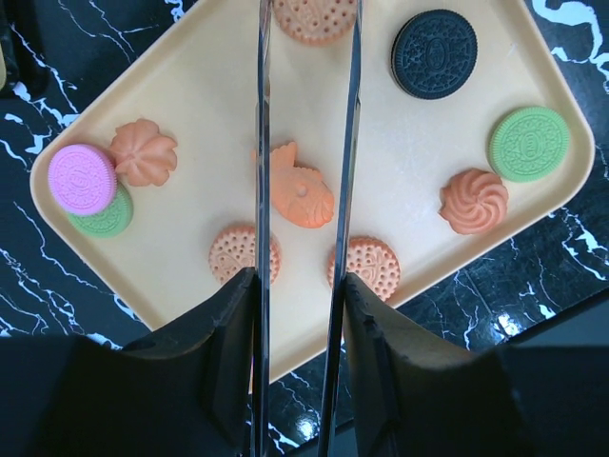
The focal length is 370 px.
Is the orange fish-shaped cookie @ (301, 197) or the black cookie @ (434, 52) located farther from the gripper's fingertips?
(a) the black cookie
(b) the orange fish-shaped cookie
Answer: a
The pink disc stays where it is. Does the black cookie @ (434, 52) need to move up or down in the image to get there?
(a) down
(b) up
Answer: a
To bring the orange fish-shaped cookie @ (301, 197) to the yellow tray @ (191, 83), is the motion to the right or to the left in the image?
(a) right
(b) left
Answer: b
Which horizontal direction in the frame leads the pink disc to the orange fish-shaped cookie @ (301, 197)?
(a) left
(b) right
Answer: b
